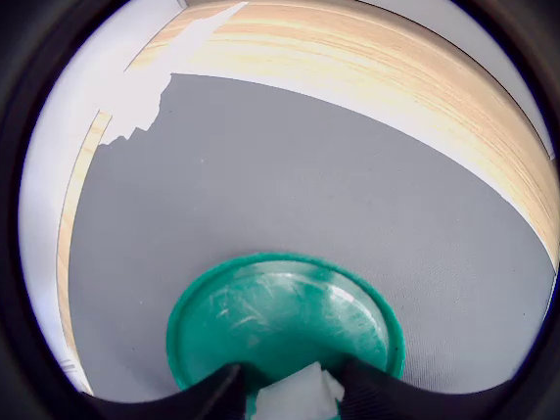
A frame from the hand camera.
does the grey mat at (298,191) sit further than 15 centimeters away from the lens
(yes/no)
no
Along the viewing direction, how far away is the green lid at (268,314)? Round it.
8 centimeters
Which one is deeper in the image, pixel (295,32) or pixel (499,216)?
pixel (295,32)
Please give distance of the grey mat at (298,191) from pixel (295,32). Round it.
8 centimeters
